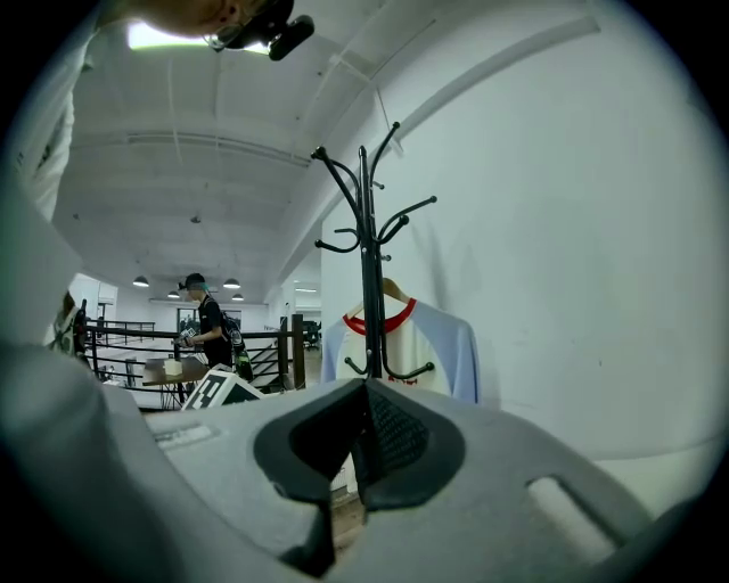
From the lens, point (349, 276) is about 1.157 m away.
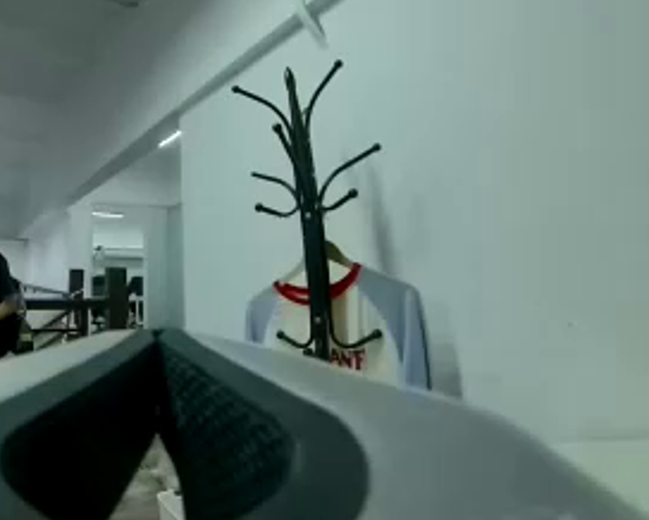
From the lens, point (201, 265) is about 1.769 m away.
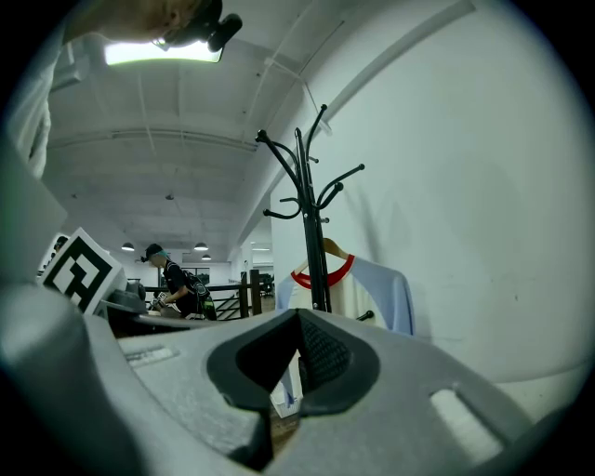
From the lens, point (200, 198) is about 3.587 m away.
